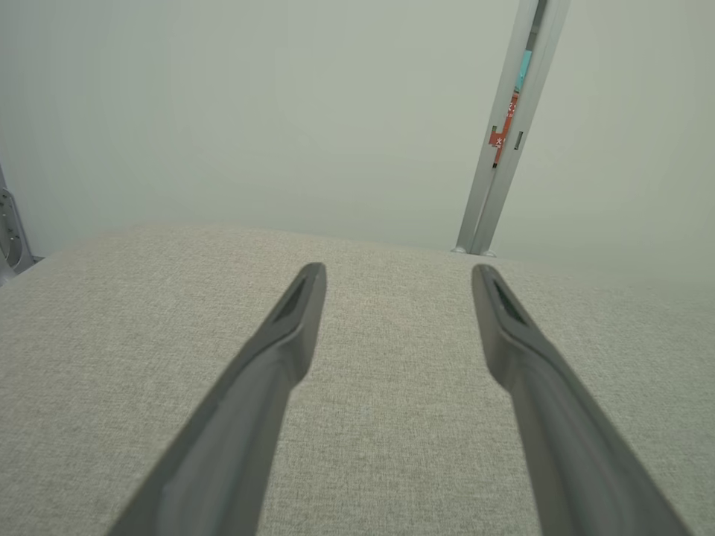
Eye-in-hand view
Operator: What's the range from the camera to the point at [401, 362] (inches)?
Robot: about 11.0 in
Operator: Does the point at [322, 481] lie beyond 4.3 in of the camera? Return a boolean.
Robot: true
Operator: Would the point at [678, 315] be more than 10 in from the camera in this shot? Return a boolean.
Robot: true
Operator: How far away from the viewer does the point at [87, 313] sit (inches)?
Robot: about 11.9 in
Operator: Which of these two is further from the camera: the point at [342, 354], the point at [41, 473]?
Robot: the point at [342, 354]
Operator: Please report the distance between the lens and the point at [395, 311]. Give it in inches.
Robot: about 13.1 in
